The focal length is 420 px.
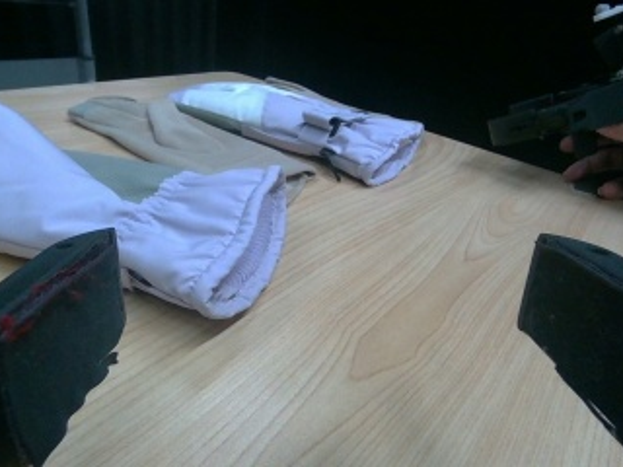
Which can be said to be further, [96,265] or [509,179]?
[509,179]

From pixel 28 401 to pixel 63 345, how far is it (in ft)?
0.033

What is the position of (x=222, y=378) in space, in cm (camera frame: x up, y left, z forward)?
(-5.4, 3.3, 15.6)

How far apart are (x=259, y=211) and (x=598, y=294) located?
0.447 feet

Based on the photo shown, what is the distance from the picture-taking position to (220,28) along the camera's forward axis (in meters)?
0.833

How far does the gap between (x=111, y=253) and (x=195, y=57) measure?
2.801 feet

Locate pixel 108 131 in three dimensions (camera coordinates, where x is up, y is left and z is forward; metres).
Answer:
(0.088, 0.175, 0.349)

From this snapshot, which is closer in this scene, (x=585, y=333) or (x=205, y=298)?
(x=585, y=333)

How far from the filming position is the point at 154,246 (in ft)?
0.564

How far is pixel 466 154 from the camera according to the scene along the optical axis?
0.438m

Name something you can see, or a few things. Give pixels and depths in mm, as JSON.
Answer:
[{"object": "gathered cuff", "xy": [211, 242], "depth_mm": 177}]

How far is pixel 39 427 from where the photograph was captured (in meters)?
0.061

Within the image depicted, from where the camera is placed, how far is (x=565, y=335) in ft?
0.272

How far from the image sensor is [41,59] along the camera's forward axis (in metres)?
0.703

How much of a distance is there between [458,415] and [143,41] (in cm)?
84.1

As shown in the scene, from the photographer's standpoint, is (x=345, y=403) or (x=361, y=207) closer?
(x=345, y=403)

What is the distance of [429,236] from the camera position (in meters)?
0.279

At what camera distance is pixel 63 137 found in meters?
0.333
